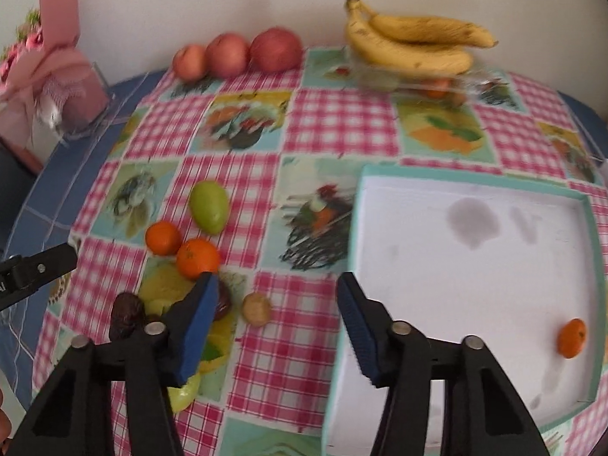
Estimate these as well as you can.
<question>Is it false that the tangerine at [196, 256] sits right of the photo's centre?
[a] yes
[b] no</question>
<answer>[a] yes</answer>
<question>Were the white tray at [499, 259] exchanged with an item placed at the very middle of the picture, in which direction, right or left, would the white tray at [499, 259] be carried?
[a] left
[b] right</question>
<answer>[a] left</answer>
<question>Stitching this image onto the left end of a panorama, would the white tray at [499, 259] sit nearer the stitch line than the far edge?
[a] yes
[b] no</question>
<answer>[a] yes</answer>
